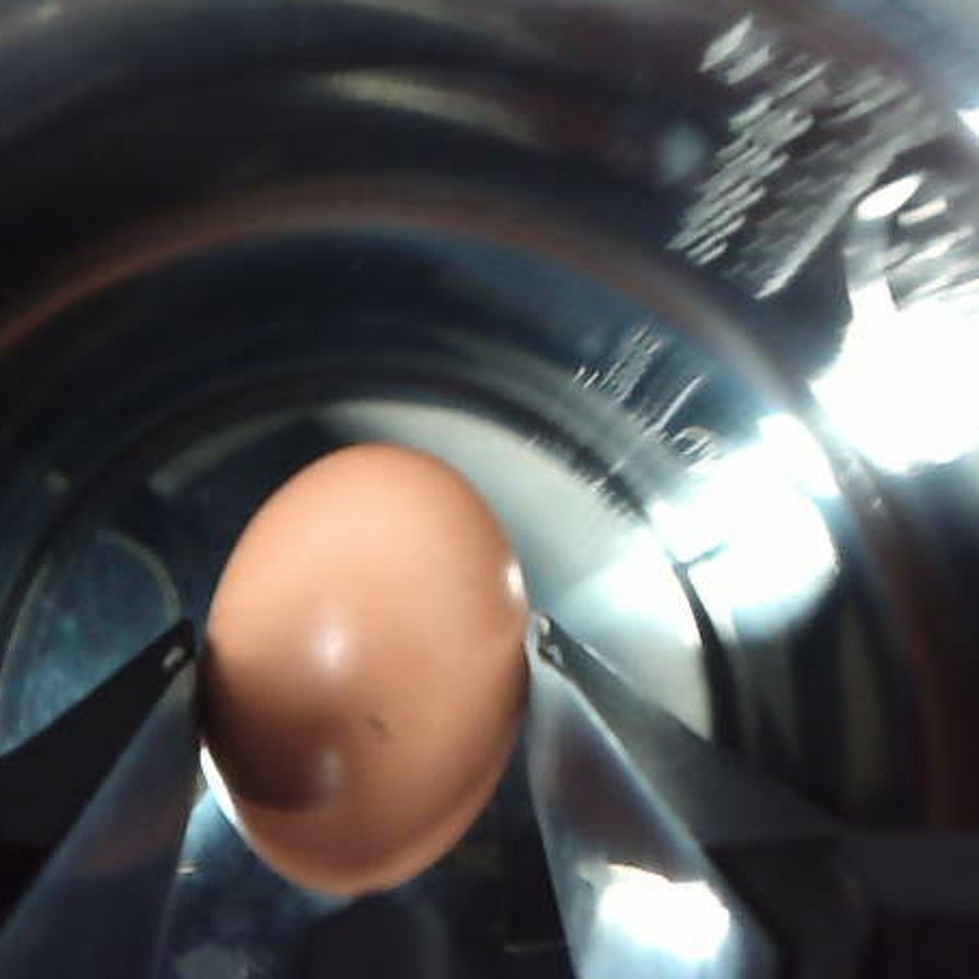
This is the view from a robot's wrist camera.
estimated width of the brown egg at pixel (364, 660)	3.9 centimeters.
